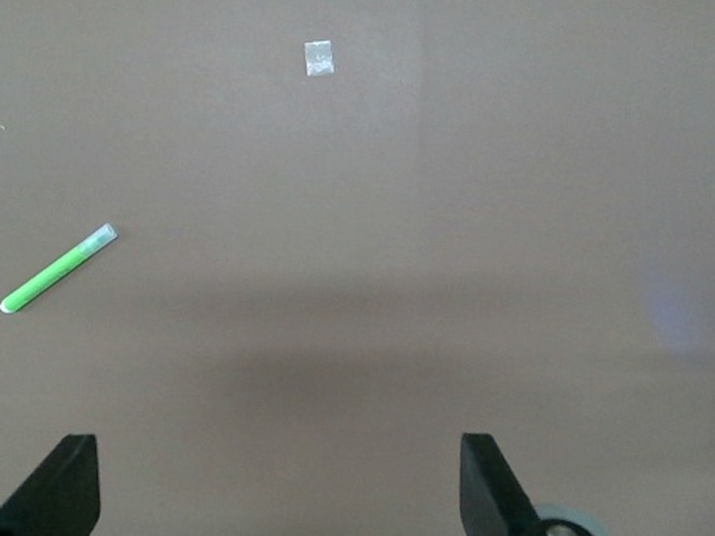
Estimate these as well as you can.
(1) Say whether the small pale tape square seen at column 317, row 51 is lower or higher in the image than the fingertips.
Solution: In the image, the small pale tape square seen at column 317, row 51 appears higher than the fingertips.
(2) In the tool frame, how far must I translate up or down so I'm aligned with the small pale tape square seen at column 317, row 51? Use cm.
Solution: The gripper should go 17.6 cm up.
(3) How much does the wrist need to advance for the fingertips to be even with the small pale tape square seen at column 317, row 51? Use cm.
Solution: 40.8 cm from the fingertips.
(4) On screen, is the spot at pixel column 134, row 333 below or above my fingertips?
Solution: In the shot, the spot at pixel column 134, row 333 is above the fingertips.
